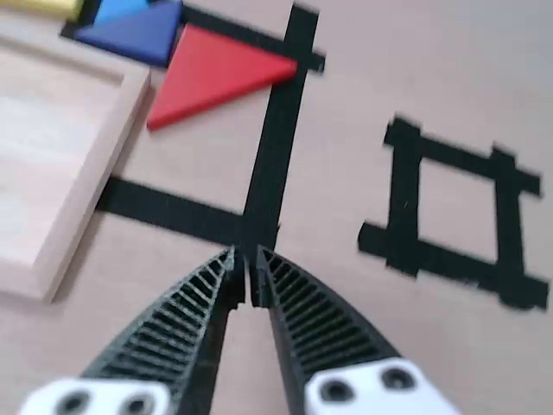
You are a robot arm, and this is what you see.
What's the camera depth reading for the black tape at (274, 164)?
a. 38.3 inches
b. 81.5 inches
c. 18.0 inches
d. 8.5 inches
d. 8.5 inches
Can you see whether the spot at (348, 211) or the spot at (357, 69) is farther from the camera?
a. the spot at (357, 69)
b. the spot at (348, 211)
a. the spot at (357, 69)
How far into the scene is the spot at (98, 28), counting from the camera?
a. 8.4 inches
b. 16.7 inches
a. 8.4 inches
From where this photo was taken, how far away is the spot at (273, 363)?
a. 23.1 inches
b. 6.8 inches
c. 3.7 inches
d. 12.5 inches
b. 6.8 inches
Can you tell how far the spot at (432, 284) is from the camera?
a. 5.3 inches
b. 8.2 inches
b. 8.2 inches
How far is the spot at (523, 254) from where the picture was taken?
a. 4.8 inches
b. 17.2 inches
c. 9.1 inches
c. 9.1 inches
